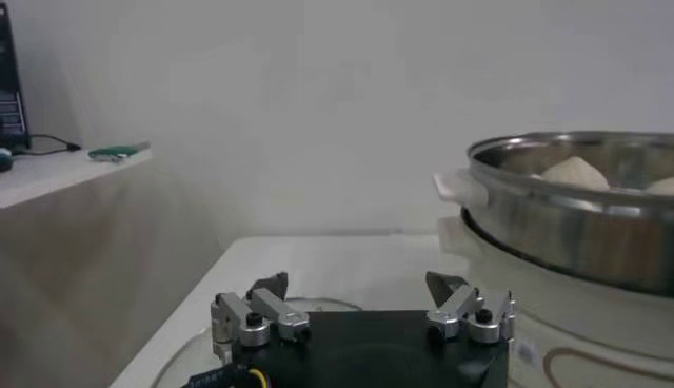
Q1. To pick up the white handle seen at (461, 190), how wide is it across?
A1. That'd be about 1.7in.

